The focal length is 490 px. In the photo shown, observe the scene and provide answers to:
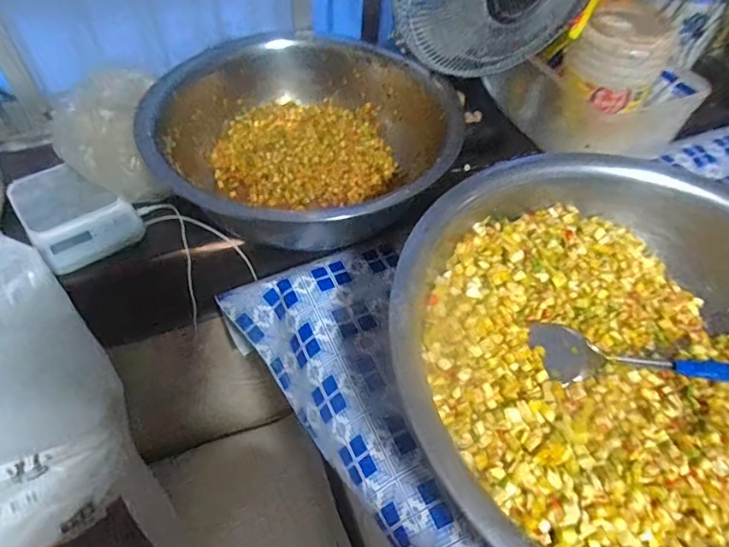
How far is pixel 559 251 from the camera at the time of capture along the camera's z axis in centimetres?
67.1

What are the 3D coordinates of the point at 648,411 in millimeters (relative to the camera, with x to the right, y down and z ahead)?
(353, 171, 607)

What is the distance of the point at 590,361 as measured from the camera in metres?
0.623

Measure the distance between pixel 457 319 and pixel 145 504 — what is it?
0.652 m

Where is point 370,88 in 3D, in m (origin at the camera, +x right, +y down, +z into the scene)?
(0.010, -0.328, 0.866)

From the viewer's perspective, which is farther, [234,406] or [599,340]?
[234,406]

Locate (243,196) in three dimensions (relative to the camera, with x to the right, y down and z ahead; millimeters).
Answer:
(-196, -125, 793)

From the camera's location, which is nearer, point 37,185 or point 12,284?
point 12,284

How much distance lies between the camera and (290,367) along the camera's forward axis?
695mm

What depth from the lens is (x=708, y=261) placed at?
2.265 ft

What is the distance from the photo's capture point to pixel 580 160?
27.49 inches

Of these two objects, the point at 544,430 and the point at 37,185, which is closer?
the point at 544,430

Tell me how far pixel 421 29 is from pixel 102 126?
474mm

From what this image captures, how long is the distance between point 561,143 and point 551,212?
0.221 meters

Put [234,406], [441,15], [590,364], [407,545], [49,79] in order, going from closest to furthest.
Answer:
[407,545], [590,364], [441,15], [49,79], [234,406]

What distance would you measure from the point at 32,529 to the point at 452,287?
0.701 meters

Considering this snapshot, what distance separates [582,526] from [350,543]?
2.392 feet

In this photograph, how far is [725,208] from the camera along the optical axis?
0.658 m

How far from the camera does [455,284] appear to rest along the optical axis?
633mm

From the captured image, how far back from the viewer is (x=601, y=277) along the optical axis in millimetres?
692

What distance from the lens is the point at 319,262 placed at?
29.23 inches

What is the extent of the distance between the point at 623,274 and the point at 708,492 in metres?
0.285

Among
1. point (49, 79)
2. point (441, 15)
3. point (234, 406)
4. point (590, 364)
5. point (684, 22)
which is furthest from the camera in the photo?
point (234, 406)
